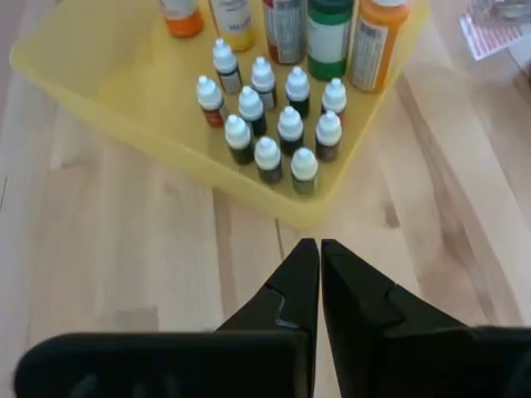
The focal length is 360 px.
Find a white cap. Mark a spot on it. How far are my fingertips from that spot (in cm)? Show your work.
Where the fingertips would meet: pixel (325, 260), depth ~ 10.9 cm
White cap: pixel (330, 123), depth ~ 24.1 cm
Forward = object depth - fingertip depth = 24.1 - 10.9 = 13.2 cm
Right of the fingertips ~ 1.6 cm
Down from the fingertips ~ -6.9 cm
Total distance = sqrt(forward**2 + right**2 + down**2) = sqrt(13.2**2 + 1.6**2 + (-6.9)**2) = 15.0 cm
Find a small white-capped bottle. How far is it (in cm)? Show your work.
Pixel: (224, 56)
Edges: (217, 39), (235, 93)
Apparent size = sqrt((235 - 217)**2 + (93 - 39)**2) = 57 px
Actual size ~ 4.7 cm
Distance = focal length * actual size / apparent size = 360 * 4.7 / 57 = 29.7 cm
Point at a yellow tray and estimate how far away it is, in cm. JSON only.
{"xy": [101, 55], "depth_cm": 31.8}
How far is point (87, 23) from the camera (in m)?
0.296
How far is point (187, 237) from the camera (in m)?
0.262
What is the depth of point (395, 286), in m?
0.076
